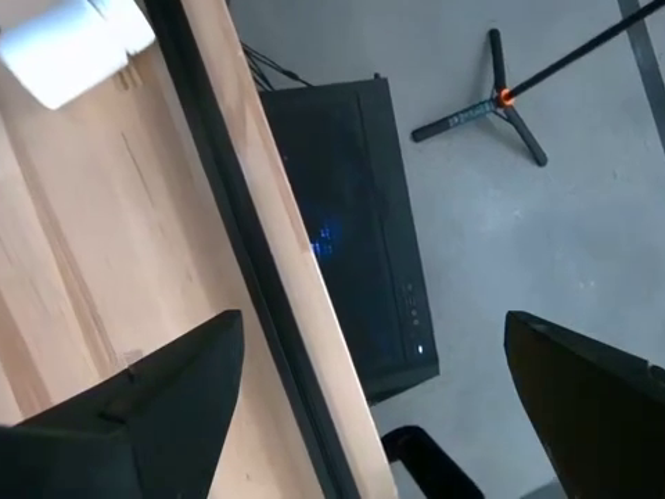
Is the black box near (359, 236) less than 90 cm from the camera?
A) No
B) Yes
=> B) Yes
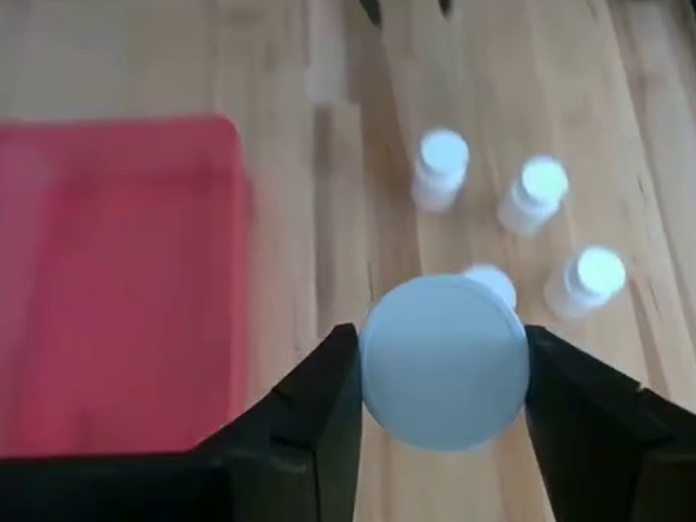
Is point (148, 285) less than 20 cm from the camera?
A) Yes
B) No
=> B) No
